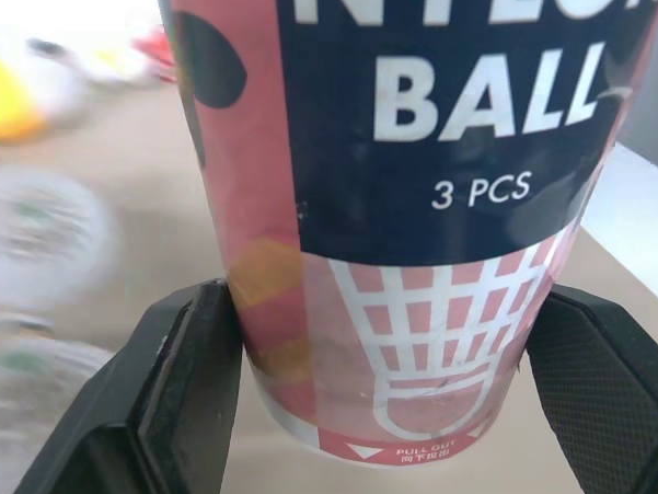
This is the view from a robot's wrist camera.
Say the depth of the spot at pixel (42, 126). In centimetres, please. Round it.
31
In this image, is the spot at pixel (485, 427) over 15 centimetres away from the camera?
nope
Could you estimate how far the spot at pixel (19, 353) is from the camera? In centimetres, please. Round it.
15
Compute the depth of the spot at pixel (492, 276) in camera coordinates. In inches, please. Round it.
2
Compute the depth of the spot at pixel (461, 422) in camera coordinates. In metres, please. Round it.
0.08
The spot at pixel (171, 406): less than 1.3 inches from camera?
nope
